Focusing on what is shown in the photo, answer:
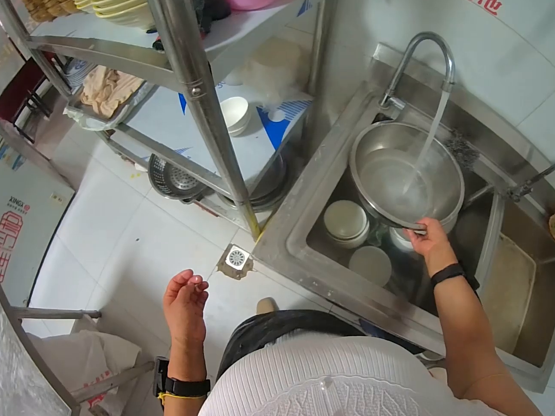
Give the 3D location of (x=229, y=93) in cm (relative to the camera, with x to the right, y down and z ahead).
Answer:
(-17.4, -40.3, 86.2)

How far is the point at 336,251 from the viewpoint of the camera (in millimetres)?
731

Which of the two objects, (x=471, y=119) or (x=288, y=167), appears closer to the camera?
(x=471, y=119)

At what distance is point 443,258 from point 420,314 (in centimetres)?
25.1

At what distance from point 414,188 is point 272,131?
1.486 feet

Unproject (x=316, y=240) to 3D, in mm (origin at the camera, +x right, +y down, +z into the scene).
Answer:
(116, 99, 789)

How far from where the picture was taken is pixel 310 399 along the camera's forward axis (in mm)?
181

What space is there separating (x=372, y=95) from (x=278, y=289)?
0.978 meters

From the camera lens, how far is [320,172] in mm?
565

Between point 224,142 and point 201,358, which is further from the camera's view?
point 224,142

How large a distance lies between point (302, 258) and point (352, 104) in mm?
417

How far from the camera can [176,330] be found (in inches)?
13.43

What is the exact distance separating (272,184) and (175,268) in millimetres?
689

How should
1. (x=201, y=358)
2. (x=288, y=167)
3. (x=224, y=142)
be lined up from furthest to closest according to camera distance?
(x=288, y=167)
(x=224, y=142)
(x=201, y=358)

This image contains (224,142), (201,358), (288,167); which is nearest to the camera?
(201,358)

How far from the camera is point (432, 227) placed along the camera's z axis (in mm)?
460

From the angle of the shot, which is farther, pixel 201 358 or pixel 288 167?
pixel 288 167

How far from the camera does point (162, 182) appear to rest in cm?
115.6

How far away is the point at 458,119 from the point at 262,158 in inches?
22.06

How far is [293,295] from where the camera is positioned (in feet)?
4.100

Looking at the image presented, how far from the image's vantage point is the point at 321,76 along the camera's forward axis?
782 mm

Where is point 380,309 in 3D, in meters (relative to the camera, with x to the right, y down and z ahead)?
(0.200, 0.201, 0.465)

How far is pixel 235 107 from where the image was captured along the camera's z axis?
2.301 ft
